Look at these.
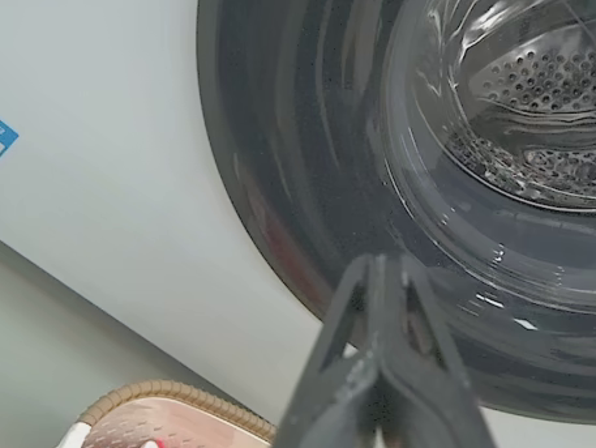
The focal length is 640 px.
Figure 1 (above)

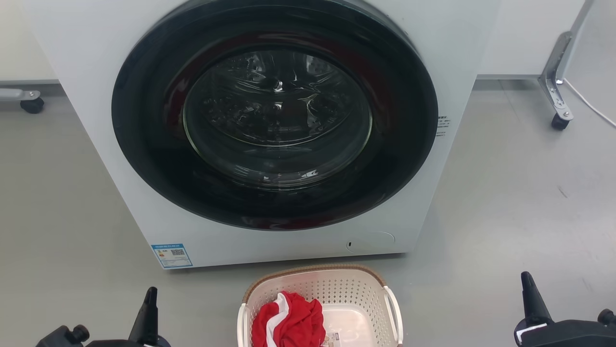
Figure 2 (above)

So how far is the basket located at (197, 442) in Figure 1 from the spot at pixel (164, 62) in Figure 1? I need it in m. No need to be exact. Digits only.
0.27
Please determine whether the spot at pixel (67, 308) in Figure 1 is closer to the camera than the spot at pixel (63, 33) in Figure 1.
No
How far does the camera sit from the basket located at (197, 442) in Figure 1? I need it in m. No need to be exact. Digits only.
0.48
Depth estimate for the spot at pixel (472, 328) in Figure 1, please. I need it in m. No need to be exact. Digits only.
0.44
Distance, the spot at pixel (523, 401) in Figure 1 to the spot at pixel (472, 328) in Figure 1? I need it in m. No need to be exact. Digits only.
0.08
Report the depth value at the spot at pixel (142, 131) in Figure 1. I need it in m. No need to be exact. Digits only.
0.43
